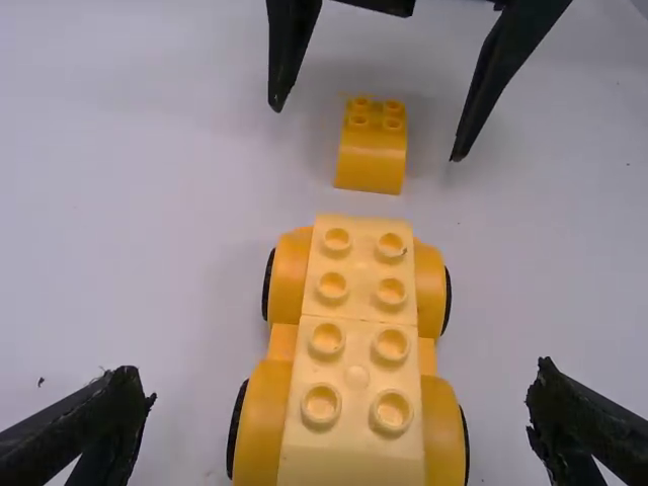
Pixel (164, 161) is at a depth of 0.200 m.
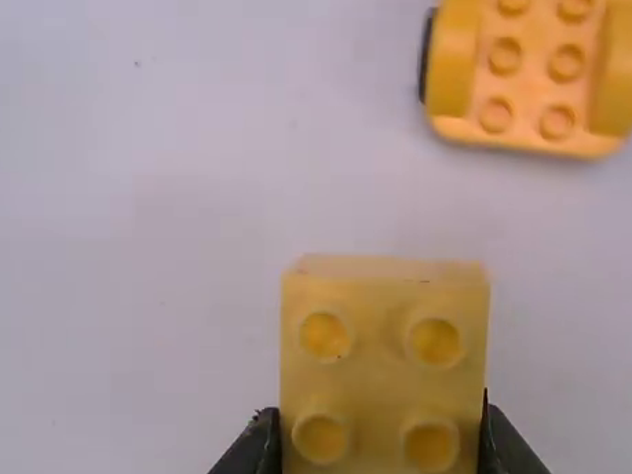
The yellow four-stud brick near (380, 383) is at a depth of 0.086 m.
